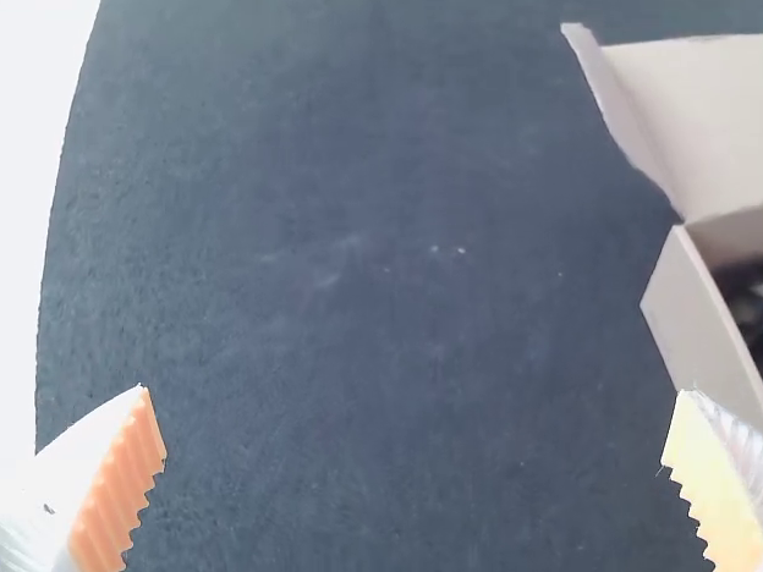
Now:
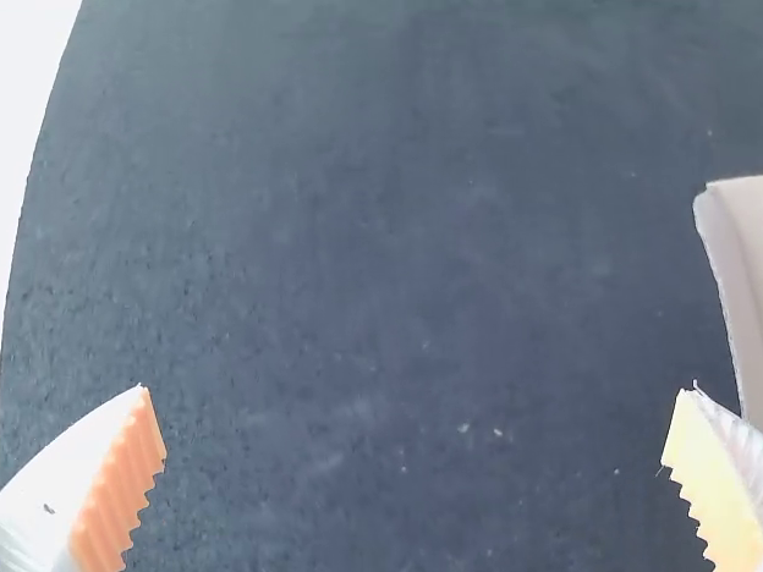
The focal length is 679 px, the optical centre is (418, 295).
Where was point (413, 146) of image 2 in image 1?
[383, 64]
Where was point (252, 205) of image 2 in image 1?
[261, 115]
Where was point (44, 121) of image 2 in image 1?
[77, 83]
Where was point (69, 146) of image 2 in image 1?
[102, 96]
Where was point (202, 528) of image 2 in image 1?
[230, 344]
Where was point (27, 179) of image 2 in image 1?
[66, 127]
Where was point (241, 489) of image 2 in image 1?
[263, 308]
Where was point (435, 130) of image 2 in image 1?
[400, 52]
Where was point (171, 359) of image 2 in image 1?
[202, 226]
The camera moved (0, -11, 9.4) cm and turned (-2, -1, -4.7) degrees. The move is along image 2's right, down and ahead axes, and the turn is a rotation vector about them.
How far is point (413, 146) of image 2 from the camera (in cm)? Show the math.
Same point in image 1: (383, 64)
Lens distortion: too large to triangulate
Depth by eye ≈ 40.8 cm
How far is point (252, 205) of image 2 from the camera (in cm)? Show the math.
Same point in image 1: (261, 115)
Lens distortion: too large to triangulate
Depth by eye ≈ 39.4 cm
